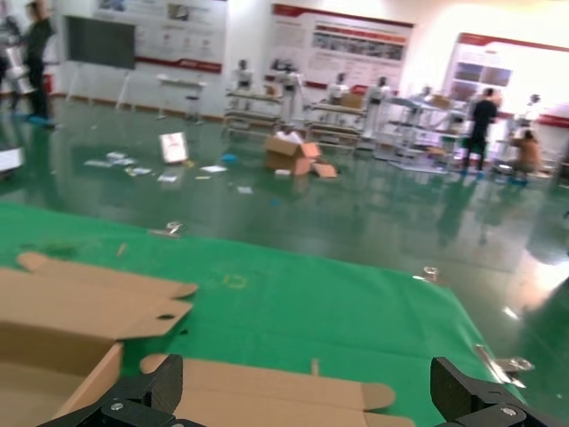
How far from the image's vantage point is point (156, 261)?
667 mm

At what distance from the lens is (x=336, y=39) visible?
493.2 cm

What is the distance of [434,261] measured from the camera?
7.628 feet

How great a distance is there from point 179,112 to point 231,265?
573.1cm

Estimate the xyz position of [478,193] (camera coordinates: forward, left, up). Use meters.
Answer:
(4.056, -2.255, 0.262)

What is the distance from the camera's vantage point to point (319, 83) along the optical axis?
16.995 ft

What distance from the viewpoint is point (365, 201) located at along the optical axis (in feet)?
11.028

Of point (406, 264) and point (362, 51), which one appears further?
point (362, 51)

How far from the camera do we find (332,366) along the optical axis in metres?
0.472

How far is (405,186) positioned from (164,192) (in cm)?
265.9

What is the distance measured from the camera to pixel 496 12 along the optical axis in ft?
14.777

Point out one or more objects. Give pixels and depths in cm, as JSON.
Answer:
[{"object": "lid", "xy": [268, 391], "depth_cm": 41.4}]

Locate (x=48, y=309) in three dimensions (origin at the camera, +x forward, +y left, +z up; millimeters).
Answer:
(444, 307, -120)

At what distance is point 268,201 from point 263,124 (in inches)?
110.47

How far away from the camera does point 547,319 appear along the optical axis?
181.7 centimetres

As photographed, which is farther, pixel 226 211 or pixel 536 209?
pixel 536 209

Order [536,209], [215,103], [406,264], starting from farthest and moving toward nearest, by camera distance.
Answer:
[215,103], [536,209], [406,264]

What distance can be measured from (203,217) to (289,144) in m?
1.751
